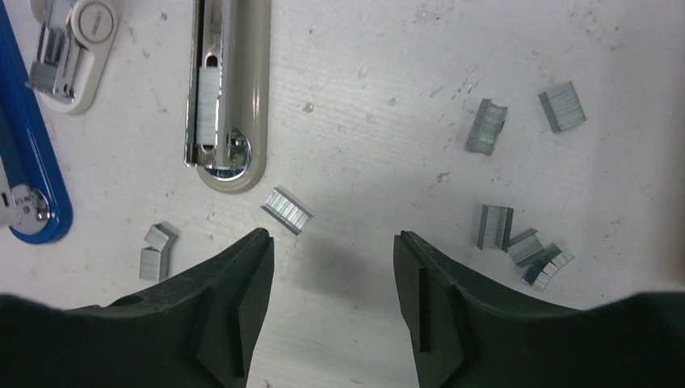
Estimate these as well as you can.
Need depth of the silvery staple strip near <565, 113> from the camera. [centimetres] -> About 16.3 centimetres.
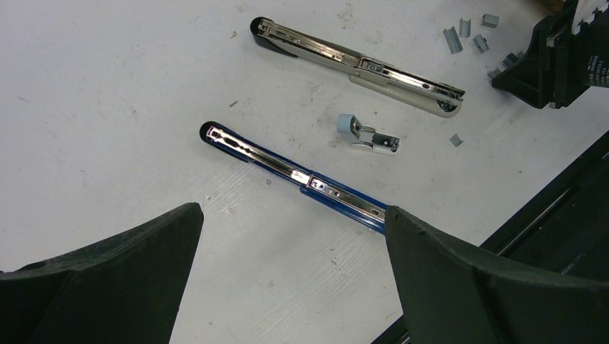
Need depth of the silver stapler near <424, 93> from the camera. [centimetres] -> About 39.5 centimetres.
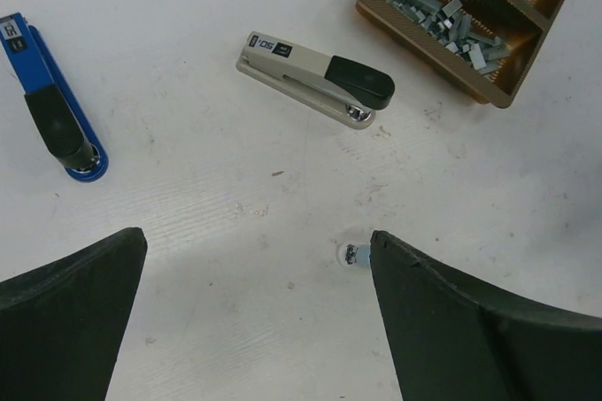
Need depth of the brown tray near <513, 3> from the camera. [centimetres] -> About 41.0 centimetres.
